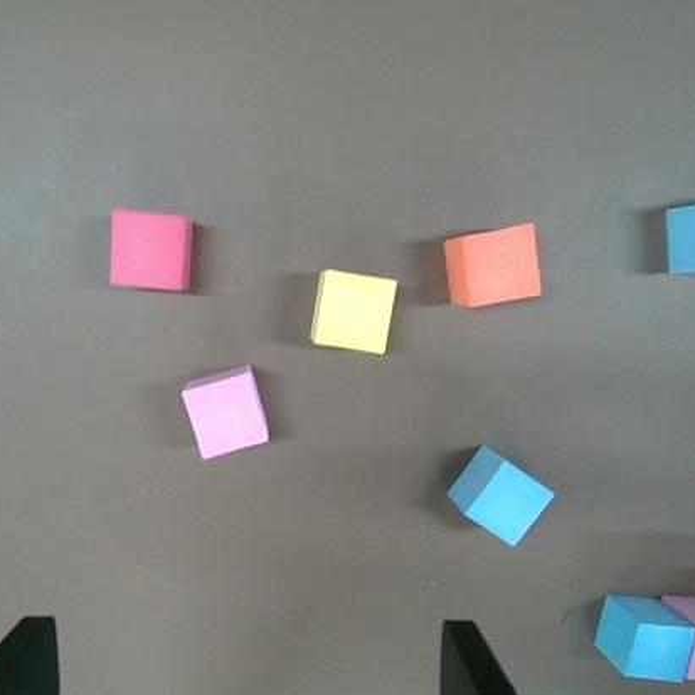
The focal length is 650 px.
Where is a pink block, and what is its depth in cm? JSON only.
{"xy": [222, 403], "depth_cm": 56.2}
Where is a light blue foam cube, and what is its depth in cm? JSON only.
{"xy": [645, 638], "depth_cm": 62.9}
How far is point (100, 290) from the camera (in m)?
0.597
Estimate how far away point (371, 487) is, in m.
0.647
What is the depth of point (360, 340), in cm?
55.6
